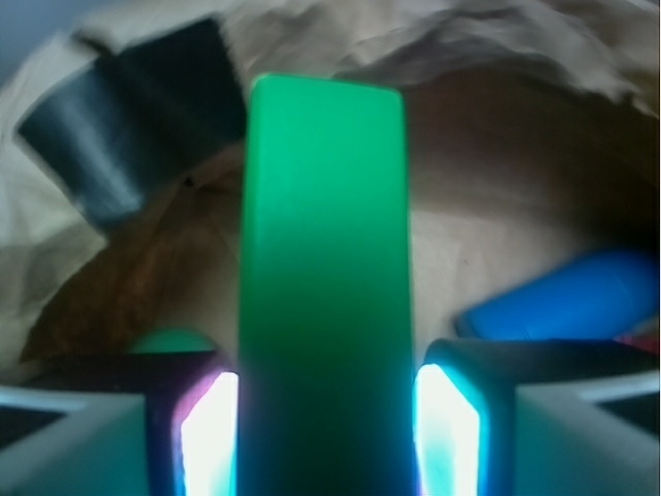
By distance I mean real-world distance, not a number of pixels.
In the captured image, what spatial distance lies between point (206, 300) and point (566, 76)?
153 mm

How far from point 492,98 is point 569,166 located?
47 millimetres

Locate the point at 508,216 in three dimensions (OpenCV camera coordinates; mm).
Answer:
(87, -16, 149)

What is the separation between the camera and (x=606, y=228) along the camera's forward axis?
14.1 cm

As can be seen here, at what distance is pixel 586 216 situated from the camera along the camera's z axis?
14.2 centimetres

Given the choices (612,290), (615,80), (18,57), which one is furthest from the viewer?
(18,57)

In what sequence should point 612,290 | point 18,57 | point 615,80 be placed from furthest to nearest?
1. point 18,57
2. point 612,290
3. point 615,80

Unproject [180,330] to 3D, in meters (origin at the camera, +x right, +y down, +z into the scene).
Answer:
(-0.058, 0.034, 0.147)

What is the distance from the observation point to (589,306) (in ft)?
0.39

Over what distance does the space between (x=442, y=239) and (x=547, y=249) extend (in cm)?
4.7

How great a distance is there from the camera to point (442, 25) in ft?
0.27

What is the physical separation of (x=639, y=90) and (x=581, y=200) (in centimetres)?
6.5

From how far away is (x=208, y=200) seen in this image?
15.5cm

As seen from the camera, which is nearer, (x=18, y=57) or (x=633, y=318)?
(x=633, y=318)

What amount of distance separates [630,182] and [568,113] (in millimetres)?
48

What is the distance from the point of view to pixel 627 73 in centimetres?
8.2

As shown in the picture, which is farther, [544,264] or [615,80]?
[544,264]

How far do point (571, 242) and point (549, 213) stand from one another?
17 millimetres

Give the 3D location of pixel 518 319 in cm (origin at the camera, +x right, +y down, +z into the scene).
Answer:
(7.4, 2.4, 11.9)

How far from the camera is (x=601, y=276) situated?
121 mm

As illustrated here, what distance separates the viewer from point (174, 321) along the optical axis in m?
0.15

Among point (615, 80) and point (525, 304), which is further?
point (525, 304)

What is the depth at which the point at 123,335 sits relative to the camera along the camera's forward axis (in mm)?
138
